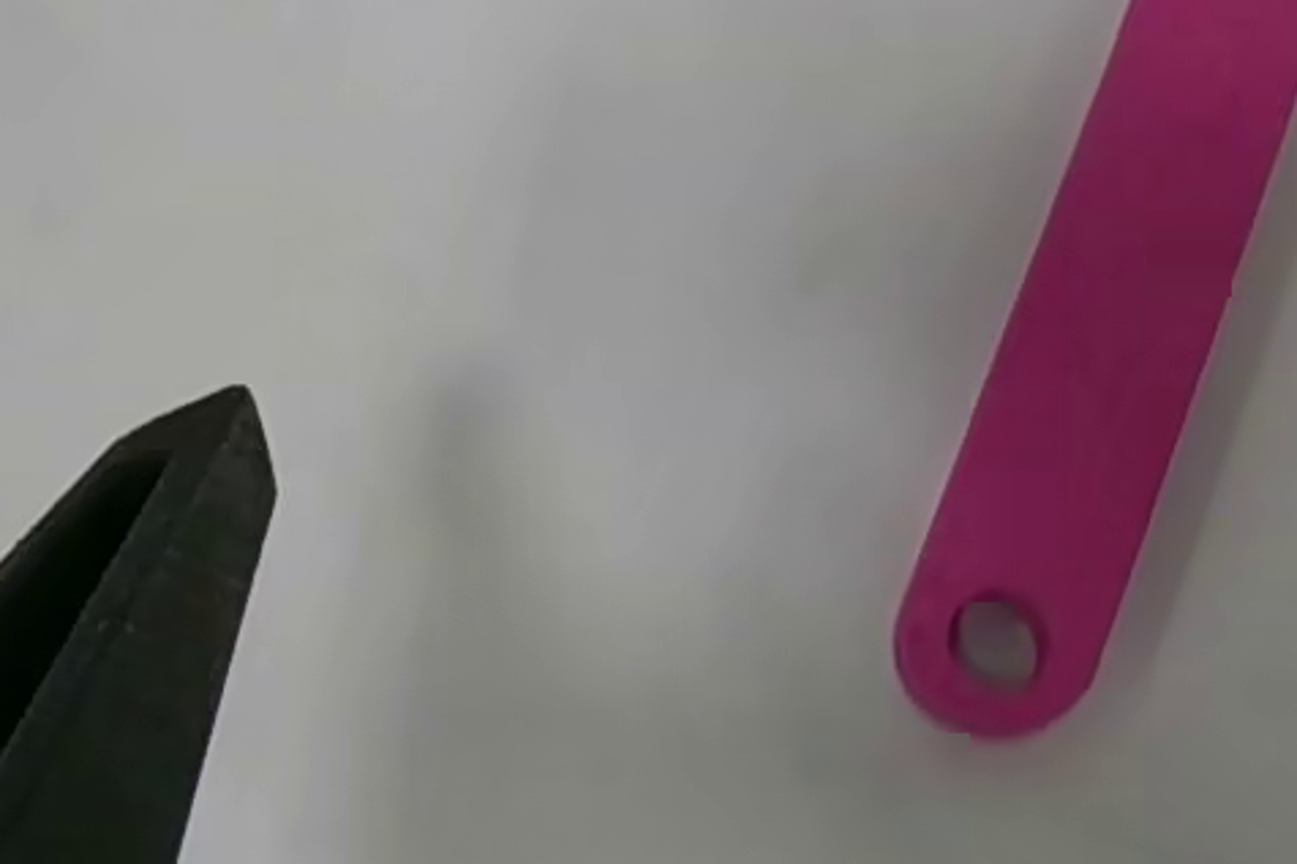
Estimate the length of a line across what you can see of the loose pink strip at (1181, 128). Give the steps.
Actual size ≈ 1.8 cm
Endpoints: (1093, 95), (1277, 164)
Size in the image = √((1277 - 1093)² + (164 - 95)²) = 197 px
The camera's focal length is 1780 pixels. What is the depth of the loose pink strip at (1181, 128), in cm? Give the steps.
Distance = focal length × actual size / size in the image = 1780 × 1.8 / 197 = 16.3 cm
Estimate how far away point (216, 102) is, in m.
0.177
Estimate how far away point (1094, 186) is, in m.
0.166
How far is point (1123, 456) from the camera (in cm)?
16.0
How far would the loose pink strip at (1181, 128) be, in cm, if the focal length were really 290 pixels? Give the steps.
Distance = focal length × actual size / size in the image = 290 × 1.8 / 197 = 2.6 cm
